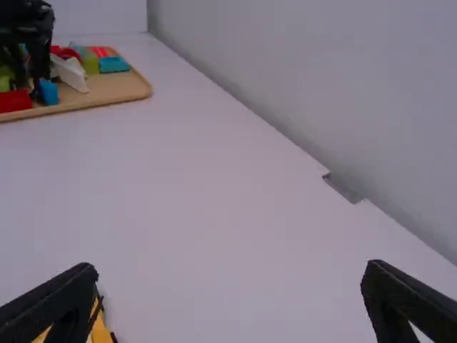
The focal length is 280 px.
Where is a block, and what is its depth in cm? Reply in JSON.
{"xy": [110, 64], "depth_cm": 58.3}
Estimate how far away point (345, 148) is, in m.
0.451
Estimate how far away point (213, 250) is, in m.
0.310
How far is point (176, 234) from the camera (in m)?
0.317
